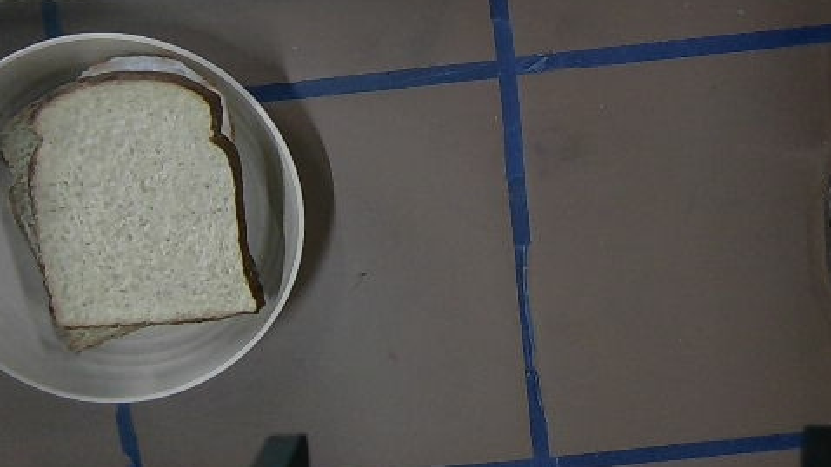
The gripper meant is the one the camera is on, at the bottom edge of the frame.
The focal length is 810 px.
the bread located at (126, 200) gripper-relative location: left 21 cm / up 1 cm / forward 27 cm
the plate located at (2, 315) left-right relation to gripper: left
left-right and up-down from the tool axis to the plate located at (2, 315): left 29 cm / down 6 cm
